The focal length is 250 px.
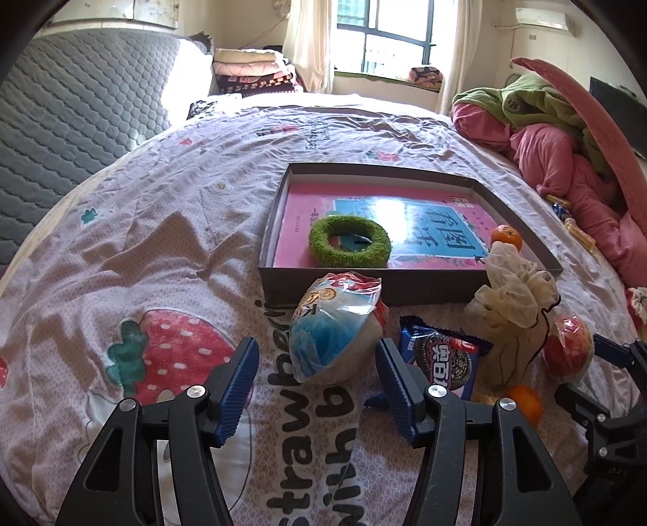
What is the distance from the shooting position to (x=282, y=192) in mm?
277

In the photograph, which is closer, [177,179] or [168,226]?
[168,226]

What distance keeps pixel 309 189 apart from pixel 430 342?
9.93 inches

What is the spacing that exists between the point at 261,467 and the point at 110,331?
149 millimetres

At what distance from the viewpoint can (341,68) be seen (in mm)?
2198

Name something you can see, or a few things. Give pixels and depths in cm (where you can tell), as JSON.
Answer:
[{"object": "strawberry-print bedspread", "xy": [162, 250], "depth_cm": 22.3}, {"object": "grey shallow box", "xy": [404, 289], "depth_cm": 17.2}, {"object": "grey quilted headboard", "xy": [72, 117]}, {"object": "Oreo pack", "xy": [442, 360], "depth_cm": 12.7}, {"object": "green ring", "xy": [349, 243]}, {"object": "cream drawstring pouch", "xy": [512, 303], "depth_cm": 12.1}]

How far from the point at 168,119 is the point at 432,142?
3.401ft

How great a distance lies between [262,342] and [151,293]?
0.112 meters

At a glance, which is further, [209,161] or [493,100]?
[493,100]

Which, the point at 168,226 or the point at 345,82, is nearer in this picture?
the point at 168,226

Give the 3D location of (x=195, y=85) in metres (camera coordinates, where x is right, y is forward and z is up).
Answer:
(-0.694, 0.960, 1.073)

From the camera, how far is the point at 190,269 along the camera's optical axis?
0.705ft

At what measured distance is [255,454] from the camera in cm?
10.5

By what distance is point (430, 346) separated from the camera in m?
0.133

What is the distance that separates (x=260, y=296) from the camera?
189 millimetres

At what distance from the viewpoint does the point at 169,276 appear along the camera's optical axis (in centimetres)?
20.3

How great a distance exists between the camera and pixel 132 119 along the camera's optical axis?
0.546m

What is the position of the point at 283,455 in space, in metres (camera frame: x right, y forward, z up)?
(-0.019, 0.108, -0.095)
